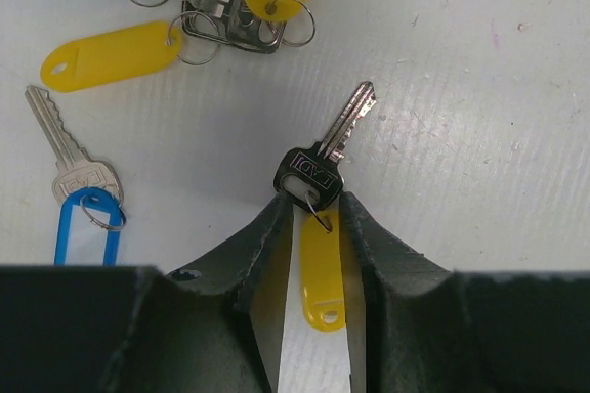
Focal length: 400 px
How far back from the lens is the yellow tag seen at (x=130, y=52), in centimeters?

About 13.4 cm from the camera.

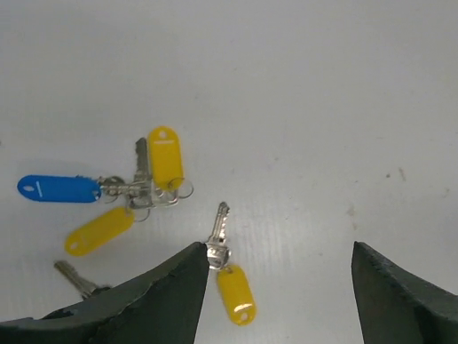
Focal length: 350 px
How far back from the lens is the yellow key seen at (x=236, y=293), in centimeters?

About 26.6 cm from the camera.

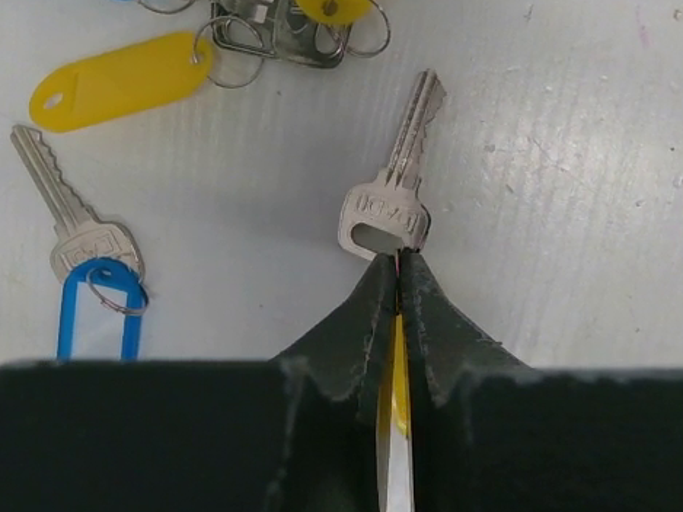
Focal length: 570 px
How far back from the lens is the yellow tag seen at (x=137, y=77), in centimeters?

About 14.3 cm from the camera.

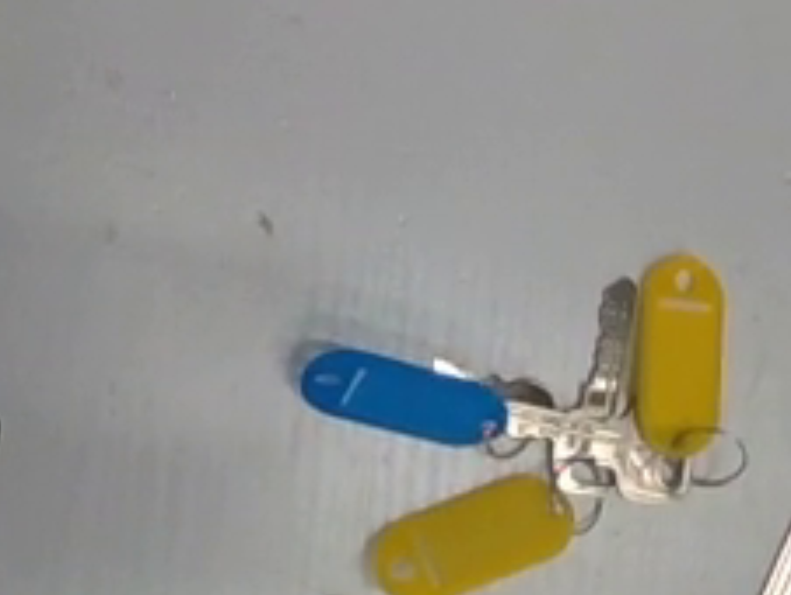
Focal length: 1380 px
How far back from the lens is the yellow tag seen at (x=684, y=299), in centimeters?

About 33.7 cm from the camera.

